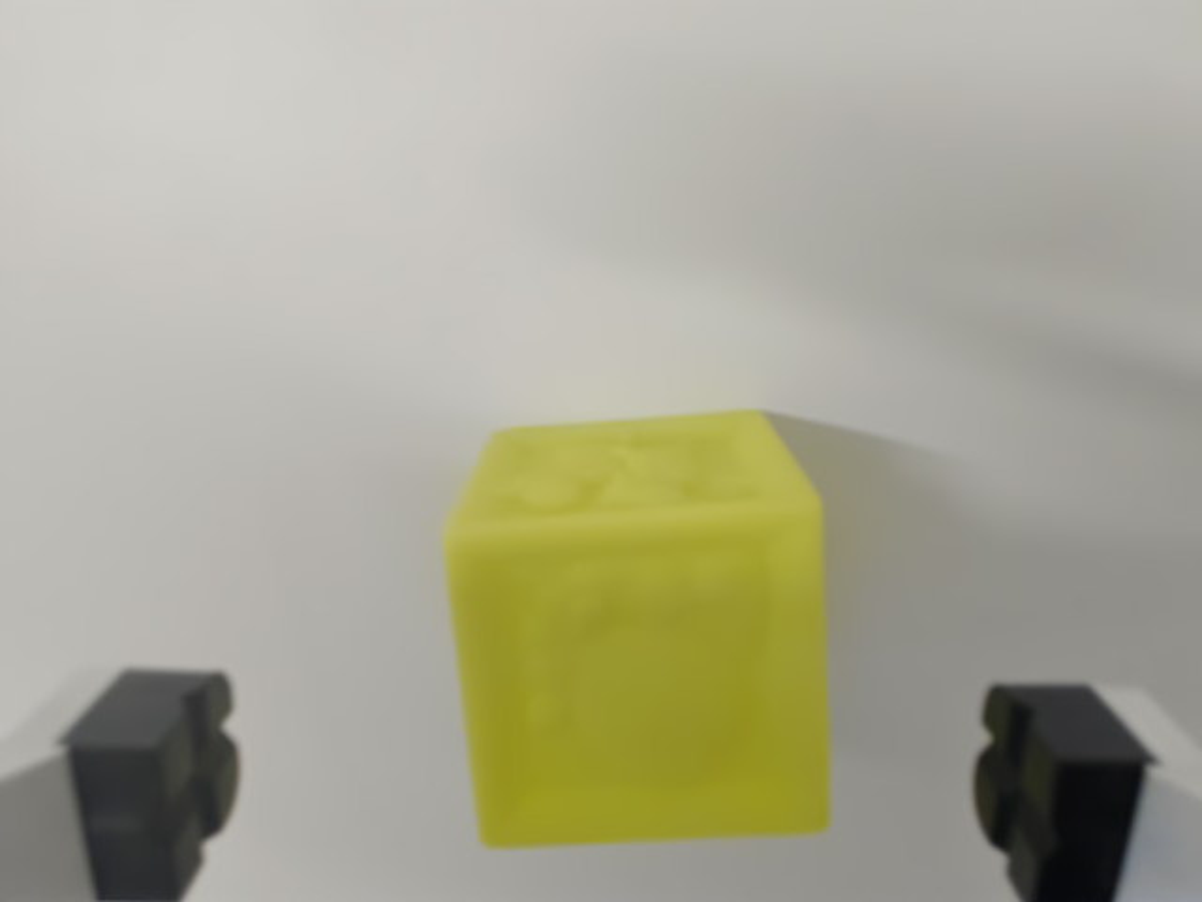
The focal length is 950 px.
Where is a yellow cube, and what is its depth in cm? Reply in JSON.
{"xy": [635, 562], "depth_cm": 13.6}
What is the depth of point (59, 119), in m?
0.17
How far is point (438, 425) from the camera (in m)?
0.18
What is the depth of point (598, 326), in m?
0.18
